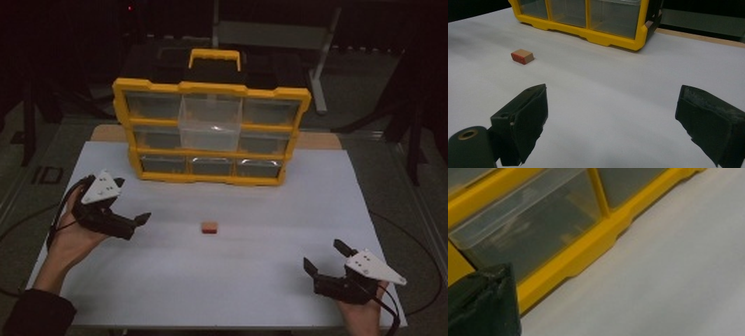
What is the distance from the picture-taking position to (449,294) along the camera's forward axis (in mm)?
76

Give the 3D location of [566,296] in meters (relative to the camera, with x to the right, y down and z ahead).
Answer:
(-0.027, 0.041, 0.293)

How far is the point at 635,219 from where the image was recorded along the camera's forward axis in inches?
13.11

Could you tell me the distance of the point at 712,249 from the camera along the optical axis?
0.283 m

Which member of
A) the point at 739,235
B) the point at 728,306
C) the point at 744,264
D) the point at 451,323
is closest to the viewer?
the point at 451,323

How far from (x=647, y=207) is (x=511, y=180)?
0.534 ft

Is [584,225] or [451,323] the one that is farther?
[584,225]

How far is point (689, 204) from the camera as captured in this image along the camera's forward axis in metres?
0.327

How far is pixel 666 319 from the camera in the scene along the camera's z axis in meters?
0.251

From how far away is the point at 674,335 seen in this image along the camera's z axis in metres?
0.240

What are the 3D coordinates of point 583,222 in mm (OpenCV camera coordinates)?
(-11, -27, 291)

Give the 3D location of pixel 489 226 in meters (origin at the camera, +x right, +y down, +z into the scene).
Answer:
(-0.070, -0.017, 0.223)

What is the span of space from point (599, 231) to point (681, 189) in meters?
0.115

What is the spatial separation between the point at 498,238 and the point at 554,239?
0.051m

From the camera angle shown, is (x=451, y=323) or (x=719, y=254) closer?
(x=451, y=323)

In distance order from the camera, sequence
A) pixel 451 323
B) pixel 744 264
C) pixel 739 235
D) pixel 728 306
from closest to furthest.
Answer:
pixel 451 323 < pixel 728 306 < pixel 744 264 < pixel 739 235

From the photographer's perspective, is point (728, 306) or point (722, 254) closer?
point (728, 306)

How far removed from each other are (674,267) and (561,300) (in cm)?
10.7

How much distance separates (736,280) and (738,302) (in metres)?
0.022

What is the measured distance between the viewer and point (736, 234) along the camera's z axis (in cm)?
28.6

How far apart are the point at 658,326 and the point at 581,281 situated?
8.7 cm

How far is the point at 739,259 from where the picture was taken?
26.7 cm

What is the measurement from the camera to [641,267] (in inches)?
11.48
